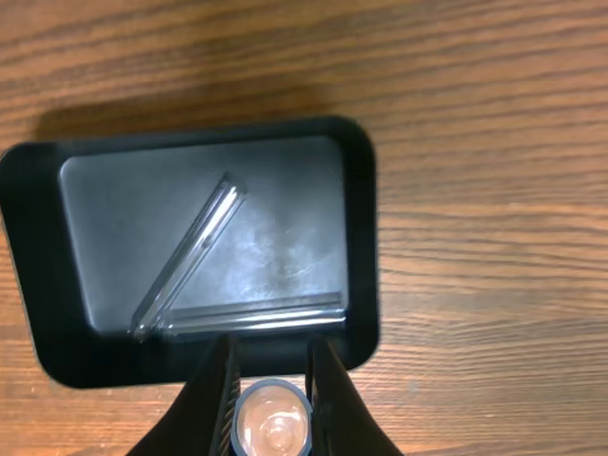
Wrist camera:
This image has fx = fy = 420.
- lens-to-pixel (x=161, y=283) distance: 24.5 centimeters
- depth reading for the tray at (x=23, y=255): 20.2 centimeters
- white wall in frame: 0
- 3D distance between pixel (x=528, y=47) and pixel (x=582, y=223): 10.7 centimeters
